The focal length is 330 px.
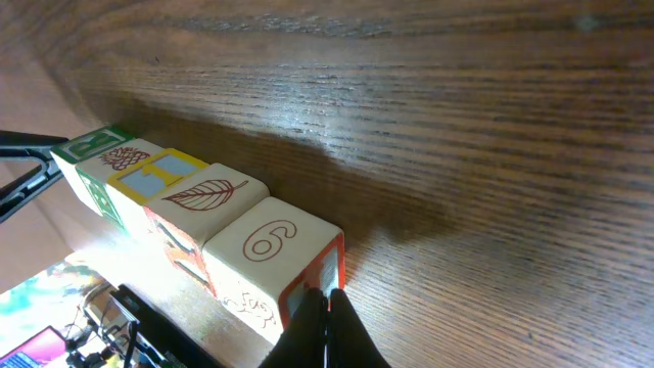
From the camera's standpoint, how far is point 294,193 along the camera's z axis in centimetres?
10.7

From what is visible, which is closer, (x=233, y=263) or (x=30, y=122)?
(x=233, y=263)

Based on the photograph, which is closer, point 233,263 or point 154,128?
point 233,263

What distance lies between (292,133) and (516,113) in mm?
56

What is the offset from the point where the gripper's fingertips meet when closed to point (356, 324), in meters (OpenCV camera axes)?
(0.007, -0.005, -0.024)

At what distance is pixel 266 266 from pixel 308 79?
0.049 meters

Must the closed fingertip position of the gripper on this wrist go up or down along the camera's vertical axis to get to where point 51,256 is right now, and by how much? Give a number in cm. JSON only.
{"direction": "down", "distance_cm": 12.3}

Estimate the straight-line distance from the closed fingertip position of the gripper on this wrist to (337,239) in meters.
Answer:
0.019

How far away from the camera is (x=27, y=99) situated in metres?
0.266

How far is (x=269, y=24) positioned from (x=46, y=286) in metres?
2.612

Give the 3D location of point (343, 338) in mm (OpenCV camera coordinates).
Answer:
(4, 30, 65)

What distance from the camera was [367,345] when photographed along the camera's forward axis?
0.203 ft

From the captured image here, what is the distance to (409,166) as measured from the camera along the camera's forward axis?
0.075 meters

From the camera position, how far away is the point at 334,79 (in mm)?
75

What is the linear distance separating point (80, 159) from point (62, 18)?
6.4 centimetres

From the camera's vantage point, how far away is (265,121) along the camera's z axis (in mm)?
98

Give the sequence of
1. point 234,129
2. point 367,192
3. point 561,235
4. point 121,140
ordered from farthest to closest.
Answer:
point 121,140 > point 234,129 > point 367,192 > point 561,235

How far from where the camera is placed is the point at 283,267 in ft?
0.285

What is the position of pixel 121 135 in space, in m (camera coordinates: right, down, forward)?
(-0.100, -0.023, 0.163)

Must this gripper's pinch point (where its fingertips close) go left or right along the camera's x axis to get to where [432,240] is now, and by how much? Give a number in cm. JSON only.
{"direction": "right", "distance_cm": 2.7}

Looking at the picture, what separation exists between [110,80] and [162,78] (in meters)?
0.048

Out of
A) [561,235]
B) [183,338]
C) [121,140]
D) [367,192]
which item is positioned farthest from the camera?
[183,338]

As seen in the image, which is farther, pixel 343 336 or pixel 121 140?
pixel 121 140

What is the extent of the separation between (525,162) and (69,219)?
23.23 inches

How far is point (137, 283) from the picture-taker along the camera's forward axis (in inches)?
15.86

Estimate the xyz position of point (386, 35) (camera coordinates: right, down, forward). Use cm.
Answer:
(1.2, -2.8, 6.3)

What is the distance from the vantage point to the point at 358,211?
3.66 inches
